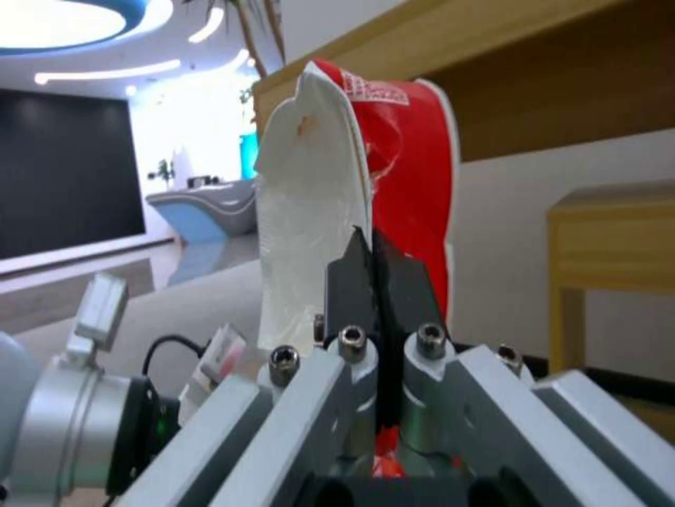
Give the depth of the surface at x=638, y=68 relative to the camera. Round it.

27 in

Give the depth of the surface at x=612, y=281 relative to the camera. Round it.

20 in

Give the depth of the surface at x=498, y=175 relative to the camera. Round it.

48 in

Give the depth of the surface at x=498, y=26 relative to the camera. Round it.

21 in

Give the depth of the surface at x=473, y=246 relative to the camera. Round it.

51 in

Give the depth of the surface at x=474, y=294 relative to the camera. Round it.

52 in

